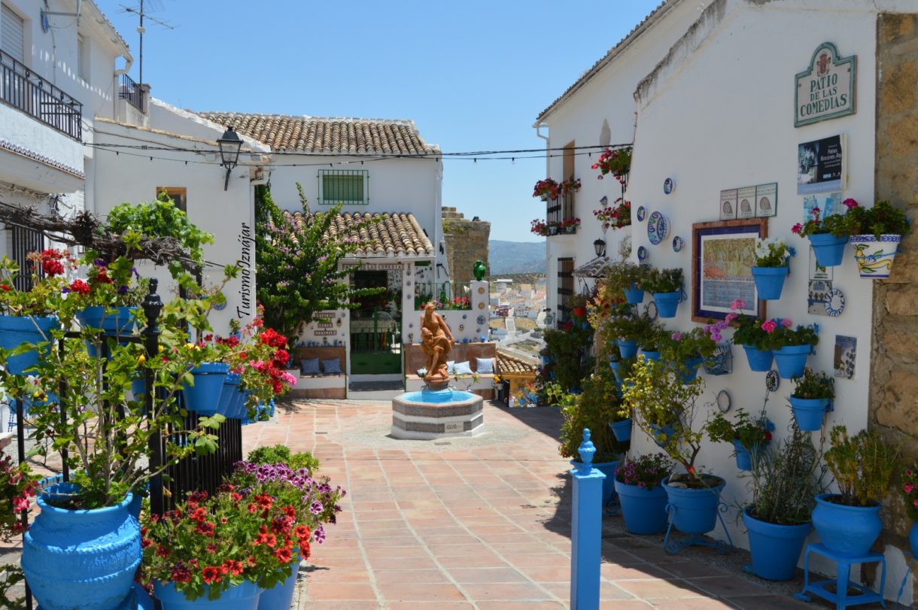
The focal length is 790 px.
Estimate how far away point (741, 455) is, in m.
6.56
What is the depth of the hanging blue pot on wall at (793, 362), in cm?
596.5
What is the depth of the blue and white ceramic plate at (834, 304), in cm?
570.3
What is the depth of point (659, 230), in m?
8.12
